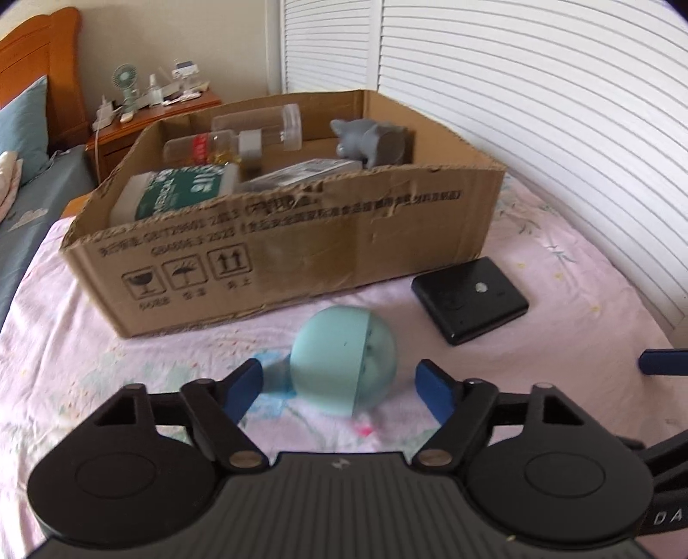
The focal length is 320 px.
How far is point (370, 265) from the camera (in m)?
0.183
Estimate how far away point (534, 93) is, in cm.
33.1
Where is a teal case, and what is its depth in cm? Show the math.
Pixel: (343, 359)
Opposite edges: (297, 336), (391, 383)
Span in pixels = sqrt((391 - 297)^2 + (383 - 336)^2) = 105 px
Physical span: about 4.9 cm
Depth = focal length * physical span / span in pixels = 320 * 4.9 / 105 = 14.9 cm
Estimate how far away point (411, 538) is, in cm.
3.9
